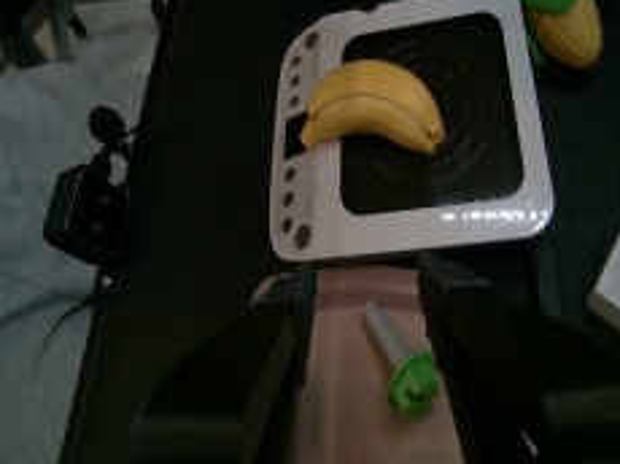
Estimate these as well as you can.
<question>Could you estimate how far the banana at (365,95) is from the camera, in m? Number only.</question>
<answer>0.278</answer>
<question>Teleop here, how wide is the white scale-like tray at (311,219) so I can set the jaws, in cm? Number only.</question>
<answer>18.4</answer>
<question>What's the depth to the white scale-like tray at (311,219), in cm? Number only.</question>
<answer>28.2</answer>
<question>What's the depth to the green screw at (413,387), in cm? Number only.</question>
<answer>23.3</answer>
